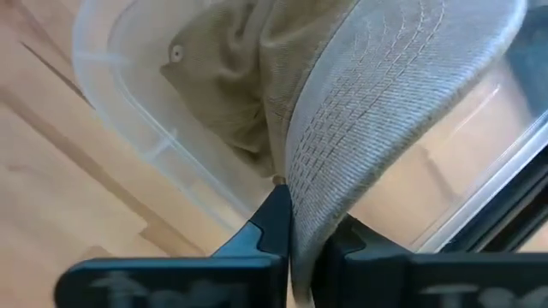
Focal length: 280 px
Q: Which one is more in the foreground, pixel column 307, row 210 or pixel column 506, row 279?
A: pixel column 506, row 279
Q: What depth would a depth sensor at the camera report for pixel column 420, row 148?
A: 31.9 centimeters
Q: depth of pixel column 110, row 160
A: 24.0 centimeters
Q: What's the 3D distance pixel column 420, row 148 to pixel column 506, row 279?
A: 31.9 centimeters
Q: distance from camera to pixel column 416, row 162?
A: 32.1 centimeters
